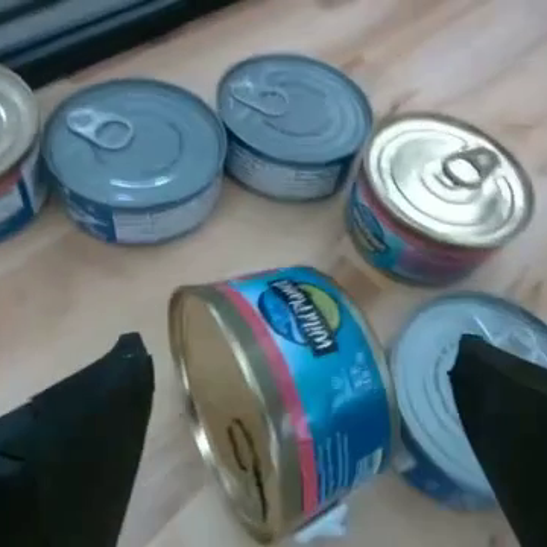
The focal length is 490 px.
Q1. Taking the tin seen at (294, 108) as the fixed target, in which direction, right or left, must the red-sided tuna can seen at (439, 205) travel within the frame? Return JSON.
A1. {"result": "left"}

Q2. Which vertical direction in the frame gets the red-sided tuna can seen at (439, 205) over to the tin seen at (294, 108)? Return JSON.
A2. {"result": "up"}

Q3. Is the 4 cm finger gap too small to fit the red-sided tuna can seen at (439, 205)? Return JSON.
A3. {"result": true}

